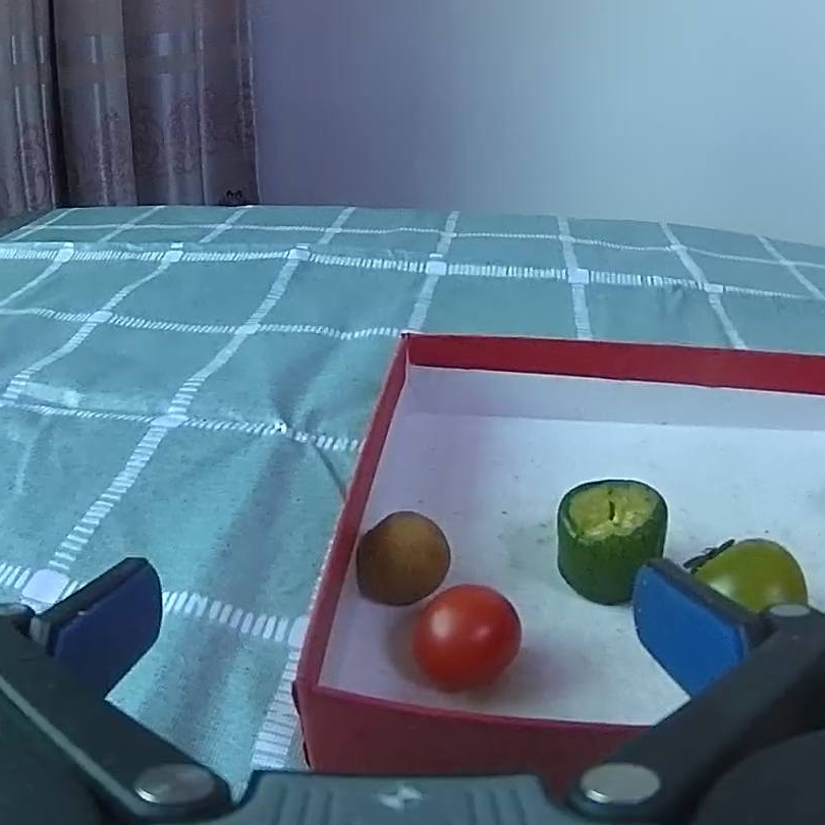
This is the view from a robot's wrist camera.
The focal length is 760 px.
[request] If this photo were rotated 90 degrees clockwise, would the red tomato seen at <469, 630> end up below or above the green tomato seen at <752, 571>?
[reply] Above.
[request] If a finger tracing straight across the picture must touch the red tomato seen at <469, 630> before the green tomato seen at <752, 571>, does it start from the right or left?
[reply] Left.
